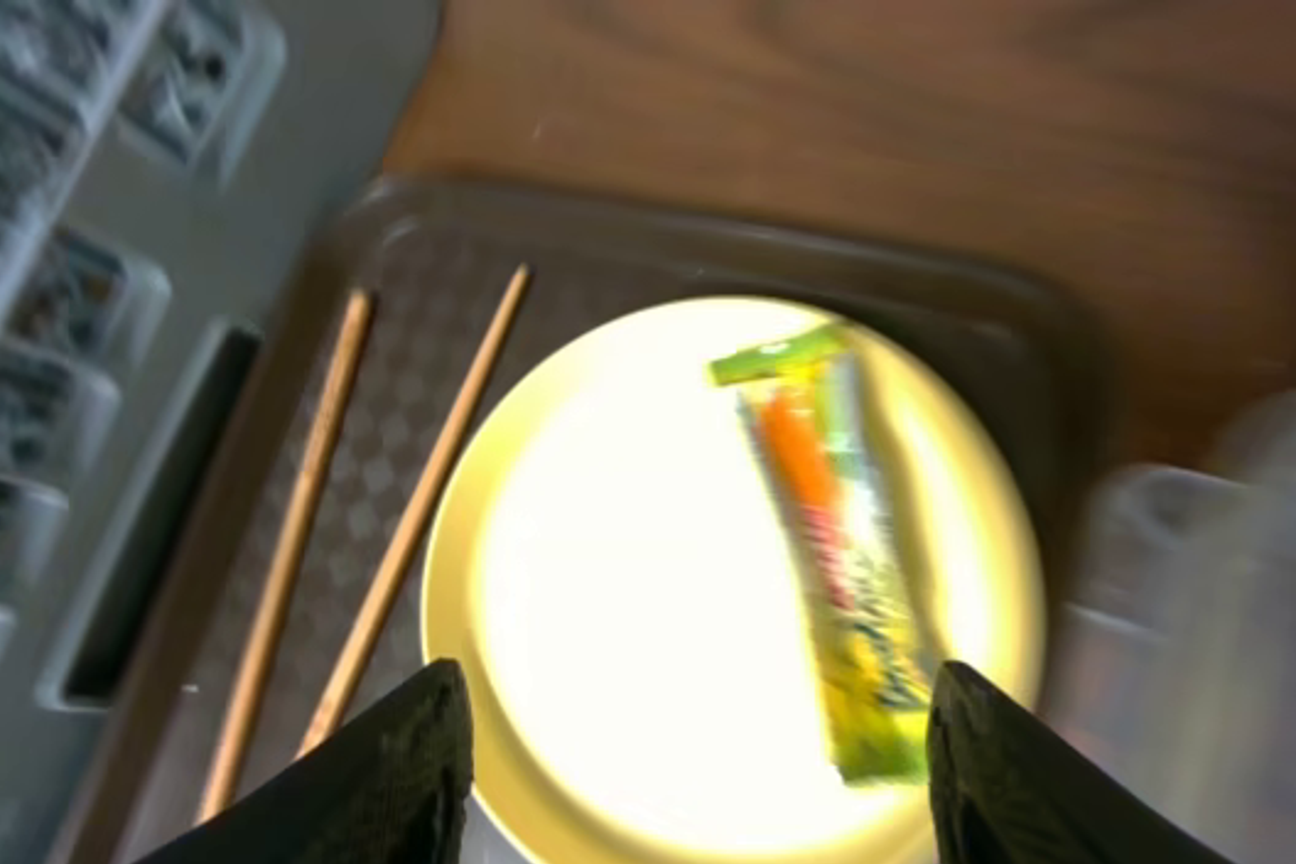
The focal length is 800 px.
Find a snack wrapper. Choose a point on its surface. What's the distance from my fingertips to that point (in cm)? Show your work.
Where the fingertips would meet: pixel (688, 731), depth ≈ 9.5 cm
Snack wrapper: pixel (791, 376), depth ≈ 25.9 cm
Ahead = object depth − fingertip depth = 25.9 − 9.5 = 16.4 cm
Right of the fingertips ≈ 3.3 cm
Down from the fingertips ≈ -5.5 cm
Total distance = √(ahead² + right² + down²) = √(16.4² + 3.3² + (-5.5)²) = 17.6 cm
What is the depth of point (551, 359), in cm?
27.1
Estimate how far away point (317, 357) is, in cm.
31.7
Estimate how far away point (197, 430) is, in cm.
30.0
